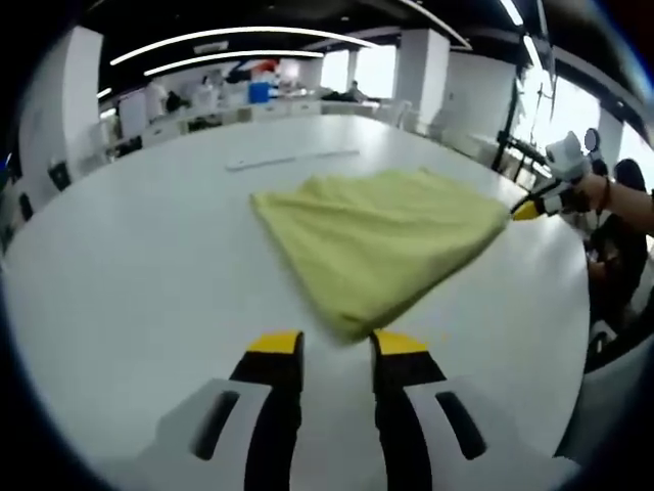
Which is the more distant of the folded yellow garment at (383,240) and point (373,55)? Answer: Point (373,55), by depth.
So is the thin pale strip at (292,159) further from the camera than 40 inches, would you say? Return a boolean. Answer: false
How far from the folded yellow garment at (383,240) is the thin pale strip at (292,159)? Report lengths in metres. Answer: Estimated: 0.277 metres.
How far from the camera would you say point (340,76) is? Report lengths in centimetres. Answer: 481.5 centimetres.
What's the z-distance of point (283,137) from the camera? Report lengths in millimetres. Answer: It's 534 millimetres away.
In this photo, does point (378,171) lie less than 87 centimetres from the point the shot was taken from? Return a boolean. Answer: true
